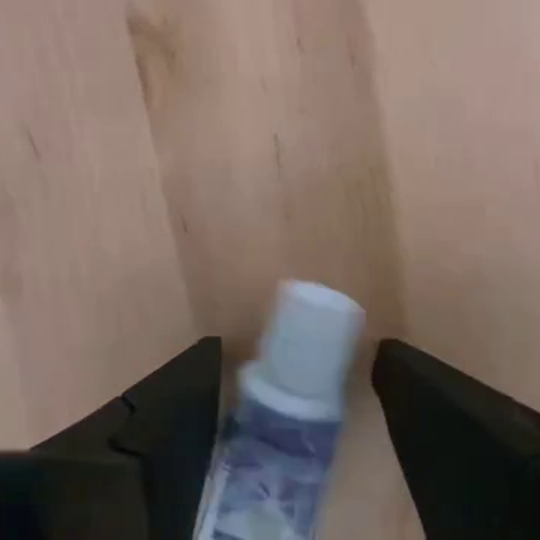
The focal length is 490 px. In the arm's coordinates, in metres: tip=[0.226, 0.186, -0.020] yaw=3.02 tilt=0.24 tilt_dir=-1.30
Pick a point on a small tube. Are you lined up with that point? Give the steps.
Small tube: at (293, 383)
Going straight down, the gripper lands at: (313, 355)
Offset right in the image ≈ -0.003 m
Offset up in the image ≈ 0.000 m
Image right, in the arm's axes = (cos(yaw), sin(yaw)) = (cos(3.02), sin(3.02)) = (-0.993, 0.121)
Image up, in the arm's axes = (-sin(yaw), cos(yaw)) = (-0.121, -0.993)
Move = offset right × image right + offset up × image up = -0.003 × (-0.993, 0.121) + 0.000 × (-0.121, -0.993) = (0.003, 0.000) m
Target = tip + move = (0.226, 0.186) + (0.003, 0.000) = (0.229, 0.186) m
Distance to move = √(0.003² + 0.000²) = 0.003 m
Lined up (within 0.02 m)? 0.003 < 0.02, so yes
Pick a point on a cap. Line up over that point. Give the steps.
Cap: at (308, 323)
Going straight down, the gripper lands at: (313, 355)
Offset right in the image ≈ 0.000 m
Offset up in the image ≈ 0.011 m
Image right, in the arm's axes = (cos(yaw), sin(yaw)) = (cos(3.02), sin(3.02)) = (-0.993, 0.121)
Image up, in the arm's axes = (-sin(yaw), cos(yaw)) = (-0.121, -0.993)
Move = offset right × image right + offset up × image up = 0.000 × (-0.993, 0.121) + 0.011 × (-0.121, -0.993) = (-0.001, -0.011) m
Target = tip + move = (0.226, 0.186) + (-0.001, -0.011) = (0.225, 0.175) m
Distance to move = √((-0.001)² + (-0.011)²) = 0.011 m
Lined up before moving (within 0.02 m)? 0.011 < 0.02, so yes
